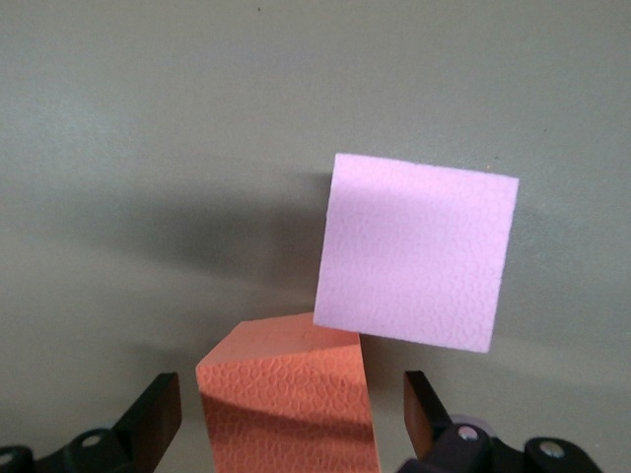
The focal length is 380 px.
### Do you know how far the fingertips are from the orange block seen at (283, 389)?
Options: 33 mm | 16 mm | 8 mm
33 mm

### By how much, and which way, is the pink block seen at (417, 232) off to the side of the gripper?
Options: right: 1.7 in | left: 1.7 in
right: 1.7 in

